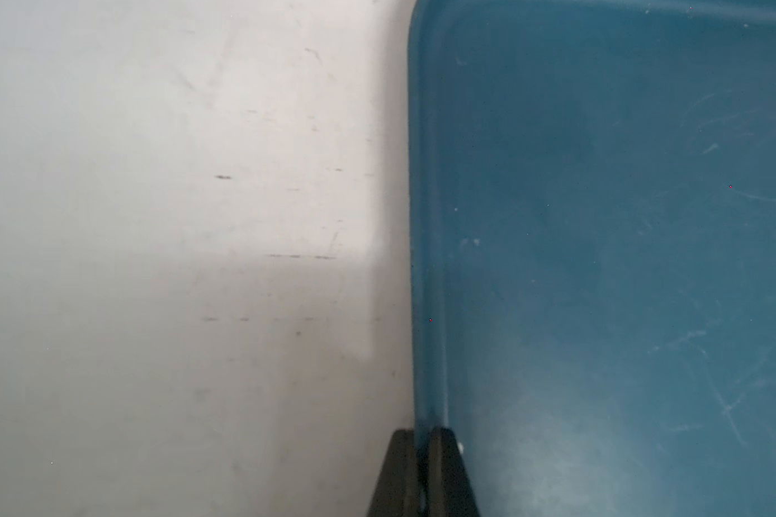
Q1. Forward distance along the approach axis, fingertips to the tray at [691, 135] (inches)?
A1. That'd be 2.2in.

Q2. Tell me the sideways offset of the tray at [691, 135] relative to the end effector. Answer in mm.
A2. Probably 83mm to the right.

